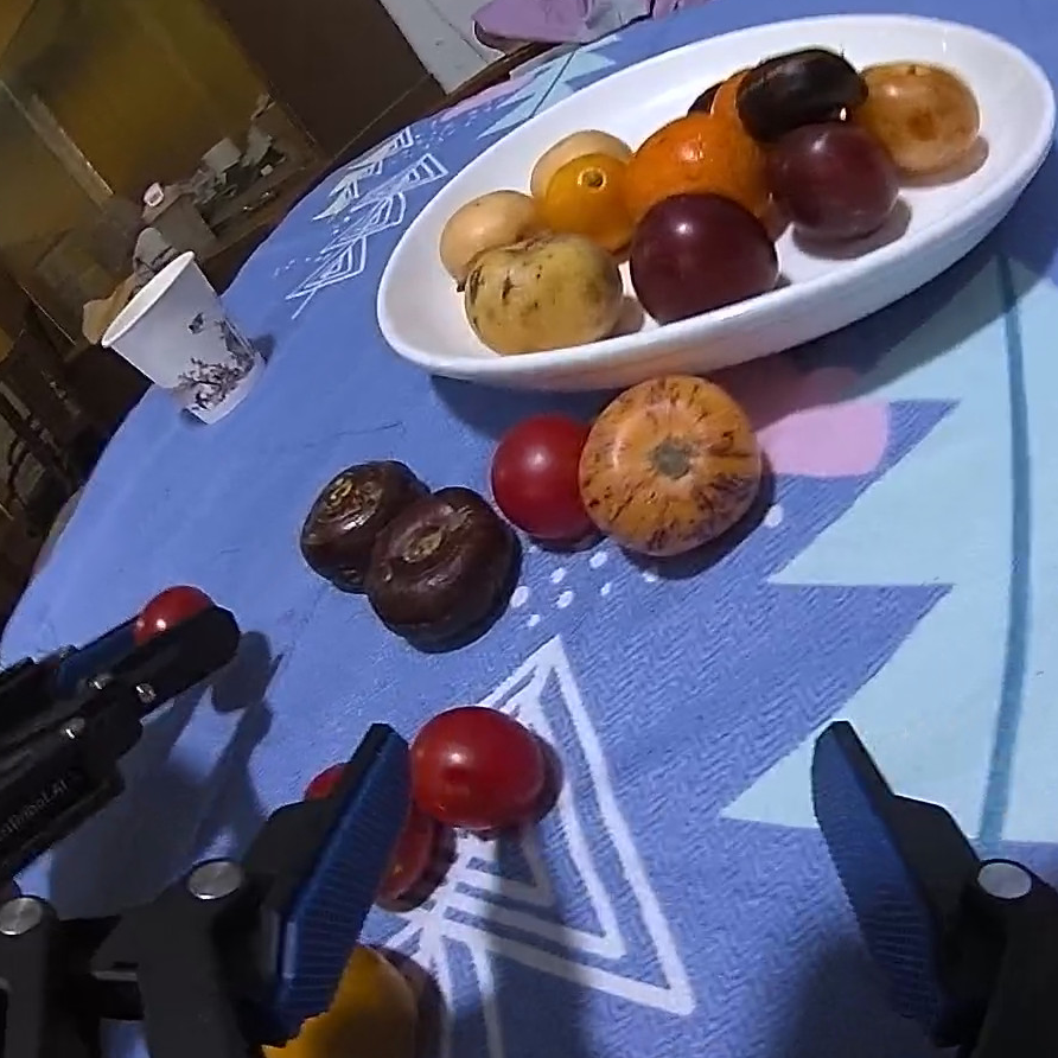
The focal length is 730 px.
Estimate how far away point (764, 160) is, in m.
0.195
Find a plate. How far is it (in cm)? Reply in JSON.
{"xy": [823, 293], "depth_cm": 14.7}
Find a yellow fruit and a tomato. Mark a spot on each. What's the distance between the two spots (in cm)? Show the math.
Yellow fruit: at (356, 1047), depth ≈ 10.7 cm
Tomato: at (534, 464), depth ≈ 17.6 cm
Offset in the image plane ≈ 11.7 cm
Depth offset = 17.6 − 10.7 = 6.9 cm
Distance = √(offset in the image plane² + depth offset²) = √(11.7² + 6.9²) = 13.6 cm
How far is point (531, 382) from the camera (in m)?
0.187
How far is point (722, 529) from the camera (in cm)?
16.0
